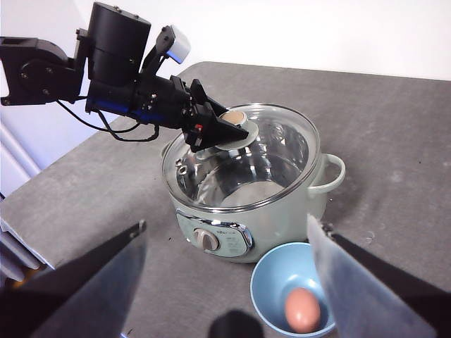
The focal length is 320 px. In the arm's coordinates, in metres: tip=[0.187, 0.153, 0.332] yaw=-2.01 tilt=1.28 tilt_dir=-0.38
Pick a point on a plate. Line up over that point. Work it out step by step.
Plate: at (272, 282)
Where the gripper would land: below the image
Offset right in the image ~ 0.002 m
Offset up in the image ~ 0.152 m
Image right, in the arm's axes = (cos(yaw), sin(yaw)) = (cos(-2.01), sin(-2.01)) = (-0.425, -0.905)
Image up, in the arm's axes = (-sin(yaw), cos(yaw)) = (0.905, -0.425)
Move = offset right * image right + offset up * image up = 0.002 * (-0.425, -0.905) + 0.152 * (0.905, -0.425) = (0.137, -0.066) m
Target = tip + move = (0.187, 0.153) + (0.137, -0.066) = (0.324, 0.087) m
Distance to move = sqrt(0.137**2 + (-0.066)**2) = 0.152 m
Lined up before the move (within 0.02 m)? 0.152 >= 0.02, so no
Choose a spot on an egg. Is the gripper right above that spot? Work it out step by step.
Egg: at (304, 310)
Where the gripper would land: below the image
Offset right in the image ~ 0.037 m
Offset up in the image ~ 0.105 m
Image right, in the arm's axes = (cos(yaw), sin(yaw)) = (cos(-2.01), sin(-2.01)) = (-0.425, -0.905)
Image up, in the arm's axes = (-sin(yaw), cos(yaw)) = (0.905, -0.425)
Move = offset right * image right + offset up * image up = 0.037 * (-0.425, -0.905) + 0.105 * (0.905, -0.425) = (0.079, -0.078) m
Target = tip + move = (0.187, 0.153) + (0.079, -0.078) = (0.266, 0.075) m
Distance to move = sqrt(0.079**2 + (-0.078)**2) = 0.111 m
Lined up (within 0.02 m)? 0.111 >= 0.02, so no
